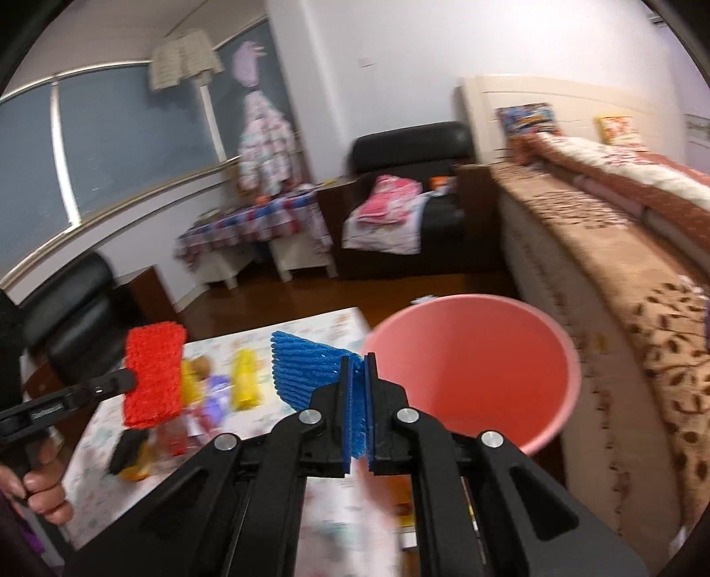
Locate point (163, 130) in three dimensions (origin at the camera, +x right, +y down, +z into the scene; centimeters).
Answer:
(-159.3, -134.5, 154.1)

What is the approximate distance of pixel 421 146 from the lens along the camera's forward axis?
1509 mm

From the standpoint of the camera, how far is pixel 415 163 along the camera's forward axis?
1.559 m

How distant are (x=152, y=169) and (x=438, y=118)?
2.155m

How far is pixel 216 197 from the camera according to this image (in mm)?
2209

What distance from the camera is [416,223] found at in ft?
4.068

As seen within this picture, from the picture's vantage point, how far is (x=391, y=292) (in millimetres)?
1370

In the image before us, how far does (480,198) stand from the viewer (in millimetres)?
1108

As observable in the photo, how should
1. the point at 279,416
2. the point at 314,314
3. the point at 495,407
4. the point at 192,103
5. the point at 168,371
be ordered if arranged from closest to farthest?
the point at 168,371 → the point at 279,416 → the point at 495,407 → the point at 314,314 → the point at 192,103

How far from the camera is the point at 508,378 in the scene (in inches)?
11.99

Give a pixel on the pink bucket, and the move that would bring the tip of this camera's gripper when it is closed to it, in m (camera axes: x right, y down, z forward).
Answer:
(479, 355), offset (0.164, 0.047, 0.204)

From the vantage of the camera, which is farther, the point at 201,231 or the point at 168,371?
the point at 201,231

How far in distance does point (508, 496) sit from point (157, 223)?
230.1cm

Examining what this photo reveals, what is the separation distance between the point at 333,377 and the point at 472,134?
72.08 inches

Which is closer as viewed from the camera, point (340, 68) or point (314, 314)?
point (314, 314)

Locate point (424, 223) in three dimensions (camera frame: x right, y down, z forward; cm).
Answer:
(32.2, -32.5, 124.1)

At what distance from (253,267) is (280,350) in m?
2.253

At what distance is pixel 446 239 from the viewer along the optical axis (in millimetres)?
1244

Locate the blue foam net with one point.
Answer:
(306,373)
